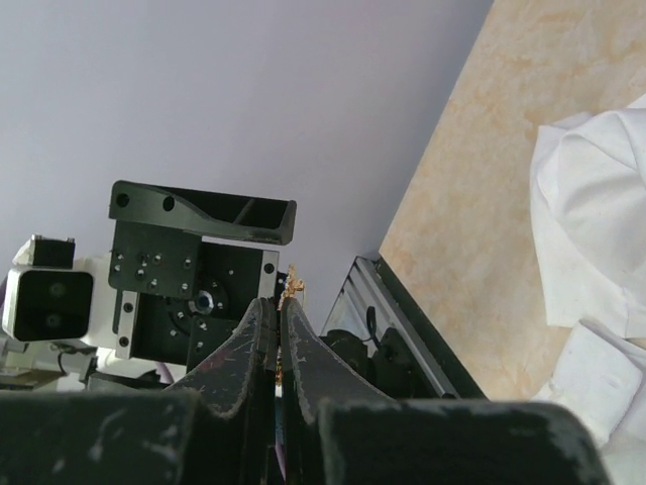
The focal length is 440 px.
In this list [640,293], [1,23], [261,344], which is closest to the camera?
[261,344]

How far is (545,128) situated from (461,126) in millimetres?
212

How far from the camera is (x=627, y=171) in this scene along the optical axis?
267 mm

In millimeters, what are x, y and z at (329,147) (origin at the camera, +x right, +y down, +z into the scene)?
(9, -159, 733)

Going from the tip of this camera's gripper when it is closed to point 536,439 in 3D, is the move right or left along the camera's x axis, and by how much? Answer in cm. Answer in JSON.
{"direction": "right", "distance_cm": 3.1}

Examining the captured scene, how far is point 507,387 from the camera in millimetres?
432

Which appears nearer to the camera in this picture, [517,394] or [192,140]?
[517,394]

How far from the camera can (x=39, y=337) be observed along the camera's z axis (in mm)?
231

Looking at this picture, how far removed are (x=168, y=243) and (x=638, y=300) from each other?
0.32 m

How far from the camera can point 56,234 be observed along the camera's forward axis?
0.69m

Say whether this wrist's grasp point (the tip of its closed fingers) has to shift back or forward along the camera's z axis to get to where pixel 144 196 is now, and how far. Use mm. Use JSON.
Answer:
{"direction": "forward", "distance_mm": 72}

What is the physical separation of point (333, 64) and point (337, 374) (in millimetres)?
671

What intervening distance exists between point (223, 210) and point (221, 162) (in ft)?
1.64

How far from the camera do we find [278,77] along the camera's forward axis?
2.201 feet

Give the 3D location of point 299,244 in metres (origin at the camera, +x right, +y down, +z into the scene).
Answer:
(-0.045, 0.003, 0.793)

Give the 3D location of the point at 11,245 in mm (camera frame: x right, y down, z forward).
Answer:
(-515, 4, 678)

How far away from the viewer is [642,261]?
298 mm

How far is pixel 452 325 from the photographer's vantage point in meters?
0.53

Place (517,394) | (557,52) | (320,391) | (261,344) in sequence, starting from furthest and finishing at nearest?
1. (557,52)
2. (517,394)
3. (261,344)
4. (320,391)

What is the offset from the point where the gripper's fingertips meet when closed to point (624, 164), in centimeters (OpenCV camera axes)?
(18.6, -6.6, 11.1)

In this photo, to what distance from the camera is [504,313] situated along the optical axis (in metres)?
0.46

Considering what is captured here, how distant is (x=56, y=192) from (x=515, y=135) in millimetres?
662

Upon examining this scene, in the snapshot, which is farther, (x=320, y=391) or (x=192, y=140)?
(x=192, y=140)

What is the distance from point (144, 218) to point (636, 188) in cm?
28.8

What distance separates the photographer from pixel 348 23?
2.177 feet

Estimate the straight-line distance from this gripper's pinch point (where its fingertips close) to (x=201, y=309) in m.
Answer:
0.11
